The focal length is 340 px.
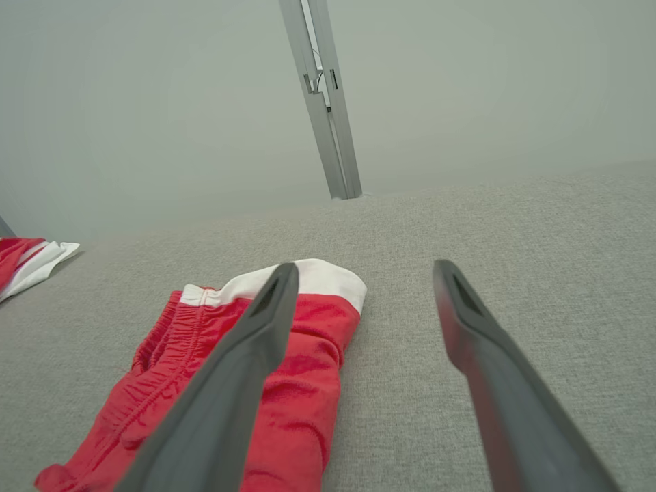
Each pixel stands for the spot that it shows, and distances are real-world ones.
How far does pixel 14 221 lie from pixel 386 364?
1.215 m

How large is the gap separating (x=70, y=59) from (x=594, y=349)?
967mm

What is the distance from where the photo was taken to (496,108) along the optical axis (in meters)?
0.612

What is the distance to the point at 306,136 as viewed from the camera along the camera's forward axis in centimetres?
70.8

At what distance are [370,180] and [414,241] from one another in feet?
1.445

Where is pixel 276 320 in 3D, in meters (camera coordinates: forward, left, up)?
(0.087, 0.013, -0.019)

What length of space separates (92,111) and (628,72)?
106.5 cm

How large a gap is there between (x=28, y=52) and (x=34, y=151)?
0.773ft

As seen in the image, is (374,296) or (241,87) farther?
(241,87)

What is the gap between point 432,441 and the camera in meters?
0.178

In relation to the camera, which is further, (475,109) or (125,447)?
(475,109)

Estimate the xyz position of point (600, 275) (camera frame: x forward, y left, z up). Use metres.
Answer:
(0.238, -0.206, -0.022)

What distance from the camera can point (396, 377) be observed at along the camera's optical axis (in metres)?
0.211

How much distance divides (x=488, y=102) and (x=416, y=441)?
625 millimetres

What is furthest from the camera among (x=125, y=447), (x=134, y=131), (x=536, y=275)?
(x=134, y=131)

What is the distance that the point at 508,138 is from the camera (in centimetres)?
63.8

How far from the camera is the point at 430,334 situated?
23.0cm

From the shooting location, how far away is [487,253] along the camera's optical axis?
0.285 meters

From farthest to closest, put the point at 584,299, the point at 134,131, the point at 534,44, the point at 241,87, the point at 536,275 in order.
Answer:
the point at 134,131, the point at 241,87, the point at 534,44, the point at 536,275, the point at 584,299

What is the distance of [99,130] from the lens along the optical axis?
2.562 feet

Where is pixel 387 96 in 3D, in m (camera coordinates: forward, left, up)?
(0.637, -0.114, 0.287)

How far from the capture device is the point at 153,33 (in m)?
0.647

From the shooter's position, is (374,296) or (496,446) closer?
(496,446)
